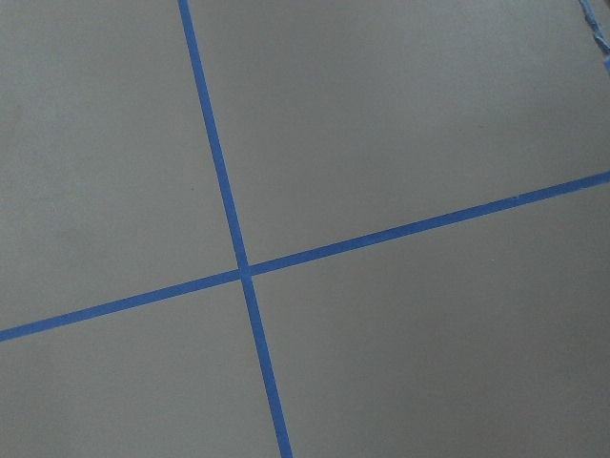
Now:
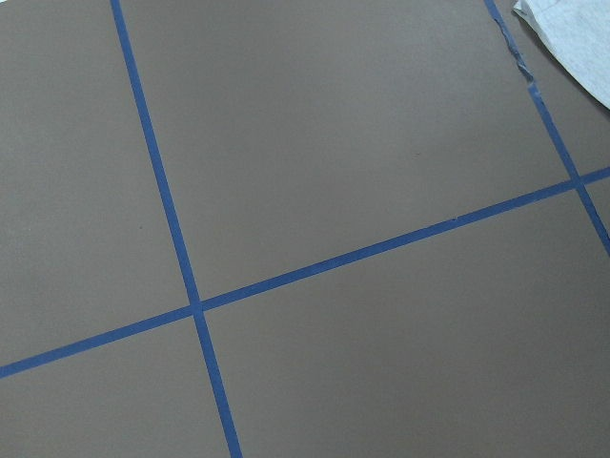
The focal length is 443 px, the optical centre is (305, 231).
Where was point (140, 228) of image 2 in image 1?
[191, 189]
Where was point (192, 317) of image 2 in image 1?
[239, 281]
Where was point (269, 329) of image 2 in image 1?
[316, 298]
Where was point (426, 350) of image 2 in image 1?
[478, 330]
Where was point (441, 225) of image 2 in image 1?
[502, 203]
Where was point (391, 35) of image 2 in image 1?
[458, 0]
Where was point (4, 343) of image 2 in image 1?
[56, 295]
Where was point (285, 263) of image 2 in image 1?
[336, 233]
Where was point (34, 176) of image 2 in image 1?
[89, 132]
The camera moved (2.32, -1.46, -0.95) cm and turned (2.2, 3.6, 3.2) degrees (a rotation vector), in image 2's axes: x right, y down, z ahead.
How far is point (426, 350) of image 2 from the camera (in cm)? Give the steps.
In image 1: (478, 330)
Lens distortion: small
Corrected for the turn = (478, 330) rotated by (-2.2, -3.6, -3.2) degrees = (454, 337)
Shift in x = 454 - 426 = 28 px
Pixels from centre = 454 - 305 = 149 px
Depth = (focal length * move right - pixels from centre * move ahead) / shift = (443 * 2.32 - 149 * (-0.95)) / 28 = (1027.76 - (-141.55)) / 28 = 1169.31 / 28 = 41.8 cm
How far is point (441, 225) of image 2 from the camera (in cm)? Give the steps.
In image 1: (502, 203)
Lens distortion: small
Corrected for the turn = (502, 203) rotated by (-2.2, -3.6, -3.2) degrees = (468, 211)
Shift in x = 468 - 441 = 27 px
Pixels from centre = 468 - 305 = 163 px
Depth = (focal length * move right - pixels from centre * move ahead) / shift = (443 * 2.32 - 163 * (-0.95)) / 27 = (1027.76 - (-154.85)) / 27 = 1182.61 / 27 = 43.8 cm
